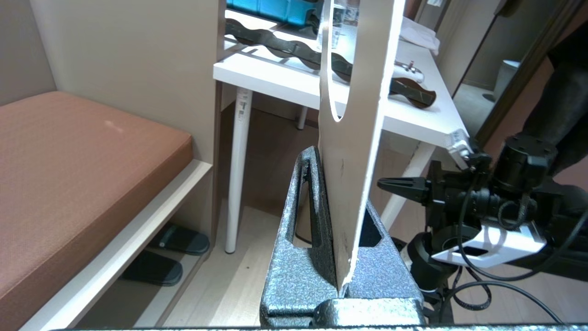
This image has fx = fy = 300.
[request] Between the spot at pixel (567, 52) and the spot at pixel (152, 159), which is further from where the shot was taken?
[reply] the spot at pixel (567, 52)
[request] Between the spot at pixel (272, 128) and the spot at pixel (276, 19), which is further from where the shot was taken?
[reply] the spot at pixel (272, 128)
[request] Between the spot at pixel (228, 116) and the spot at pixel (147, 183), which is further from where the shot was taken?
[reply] the spot at pixel (228, 116)
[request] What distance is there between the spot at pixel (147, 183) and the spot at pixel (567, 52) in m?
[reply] 1.683 m
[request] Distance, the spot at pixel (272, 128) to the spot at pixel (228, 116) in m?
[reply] 0.874 m
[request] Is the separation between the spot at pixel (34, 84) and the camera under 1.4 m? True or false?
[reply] true
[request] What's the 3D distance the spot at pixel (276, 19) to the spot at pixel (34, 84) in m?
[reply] 0.725 m
